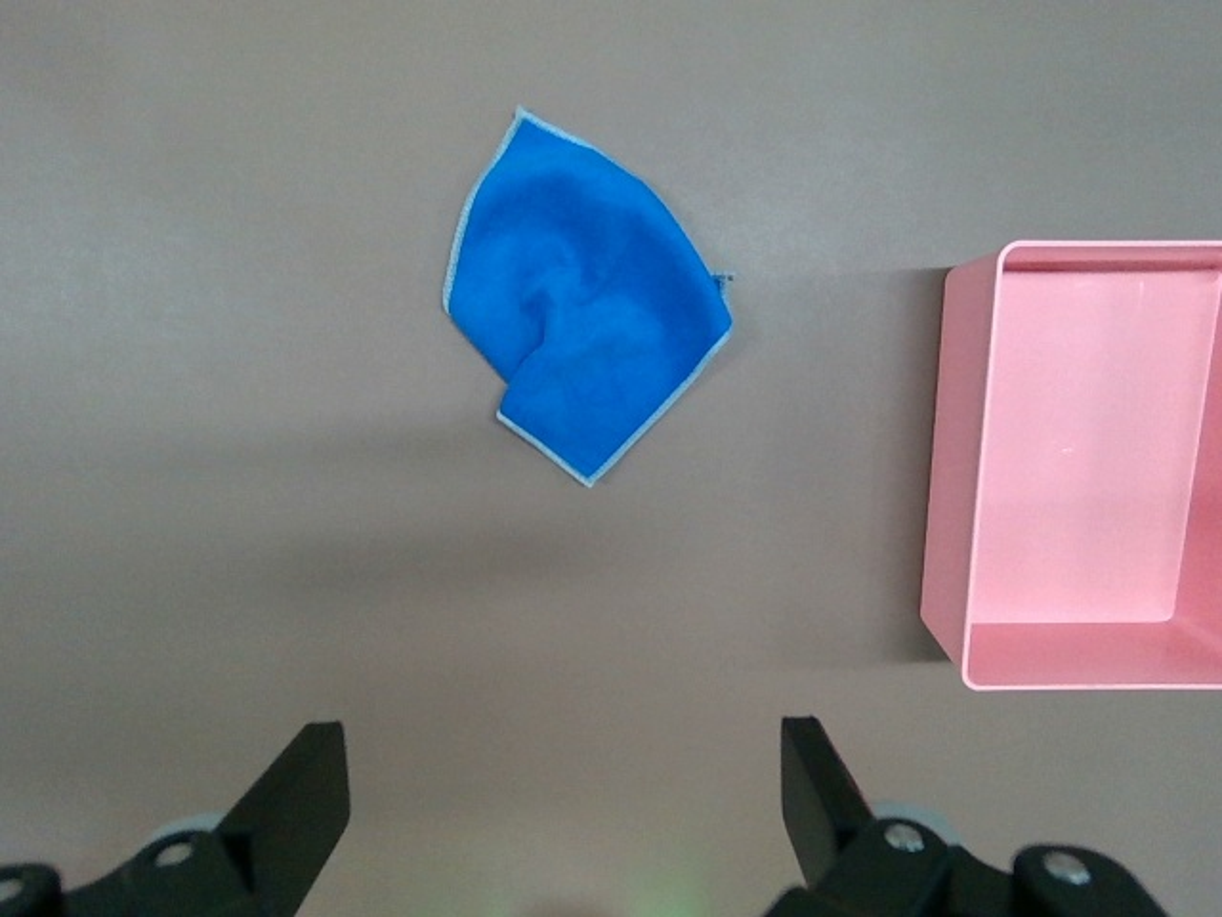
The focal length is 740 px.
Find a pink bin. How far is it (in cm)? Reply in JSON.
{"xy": [1075, 533], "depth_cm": 62.1}
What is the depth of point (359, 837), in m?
0.68
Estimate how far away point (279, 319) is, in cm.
59.5
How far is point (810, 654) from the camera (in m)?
0.65
